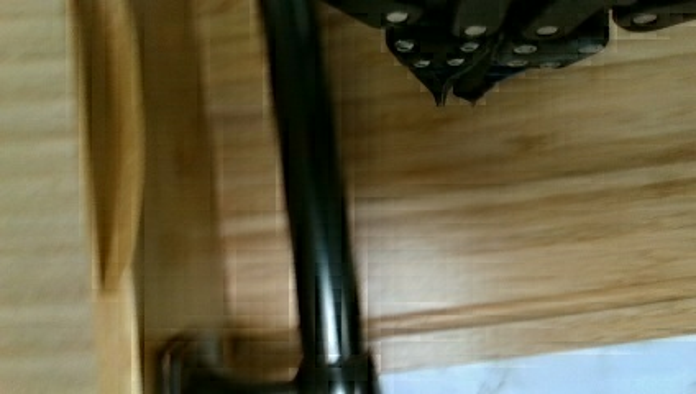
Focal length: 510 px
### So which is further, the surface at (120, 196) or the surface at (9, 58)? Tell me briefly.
The more distant is the surface at (9, 58).

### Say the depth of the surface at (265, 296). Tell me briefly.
The depth is 234 mm.

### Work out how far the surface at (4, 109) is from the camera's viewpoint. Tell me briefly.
Estimated at 240 mm.

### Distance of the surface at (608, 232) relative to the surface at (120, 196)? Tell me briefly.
Just about 199 mm.

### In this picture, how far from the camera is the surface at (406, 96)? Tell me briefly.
Close to 238 mm.

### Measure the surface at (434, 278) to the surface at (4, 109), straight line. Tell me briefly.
Roughly 217 mm.

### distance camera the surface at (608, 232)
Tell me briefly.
Roughly 227 mm.

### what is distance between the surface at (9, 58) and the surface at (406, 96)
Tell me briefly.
They're about 191 mm apart.

